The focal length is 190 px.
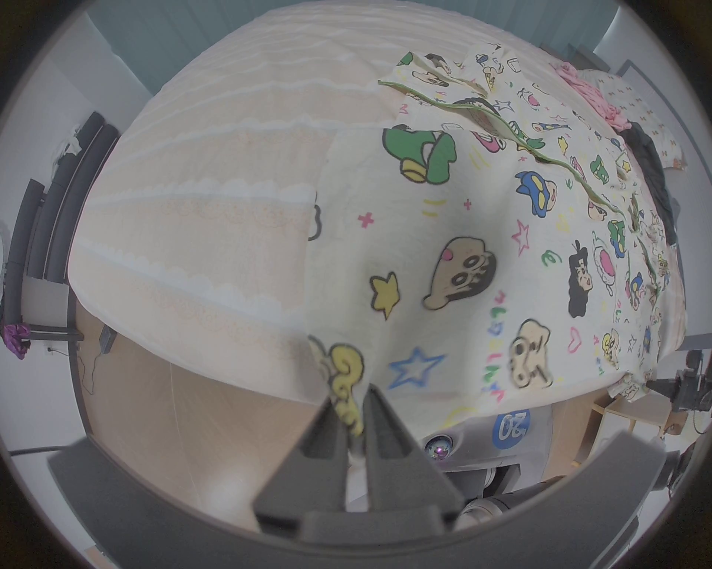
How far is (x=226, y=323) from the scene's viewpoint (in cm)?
11.5

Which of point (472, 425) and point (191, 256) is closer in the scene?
point (191, 256)

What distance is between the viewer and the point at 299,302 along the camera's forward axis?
0.112m

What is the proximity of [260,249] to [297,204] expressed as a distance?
3.8cm

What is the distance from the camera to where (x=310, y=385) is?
110 millimetres

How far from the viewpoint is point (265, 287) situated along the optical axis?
0.115m

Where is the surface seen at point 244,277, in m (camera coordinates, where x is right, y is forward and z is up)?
(-0.073, 0.116, 0.005)

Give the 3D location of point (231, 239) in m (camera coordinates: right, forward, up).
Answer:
(-0.087, 0.120, 0.032)

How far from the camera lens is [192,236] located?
123mm

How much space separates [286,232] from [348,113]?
124 millimetres

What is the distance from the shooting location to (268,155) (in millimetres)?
128

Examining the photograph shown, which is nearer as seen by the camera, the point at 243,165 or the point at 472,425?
the point at 243,165

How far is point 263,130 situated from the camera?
134mm

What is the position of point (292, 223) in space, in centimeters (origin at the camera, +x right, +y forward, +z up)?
(-4.1, 11.8, 3.9)

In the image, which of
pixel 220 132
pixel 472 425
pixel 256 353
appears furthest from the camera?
pixel 472 425

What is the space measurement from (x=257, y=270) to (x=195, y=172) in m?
0.131

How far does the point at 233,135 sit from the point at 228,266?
13.6 cm

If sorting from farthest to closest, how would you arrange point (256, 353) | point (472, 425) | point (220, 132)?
1. point (472, 425)
2. point (220, 132)
3. point (256, 353)

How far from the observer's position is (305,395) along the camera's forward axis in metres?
0.111

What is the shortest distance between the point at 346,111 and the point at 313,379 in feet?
0.703

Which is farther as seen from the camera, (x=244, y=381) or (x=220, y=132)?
(x=220, y=132)

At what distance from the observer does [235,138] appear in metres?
0.135

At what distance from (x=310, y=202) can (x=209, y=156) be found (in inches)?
5.06
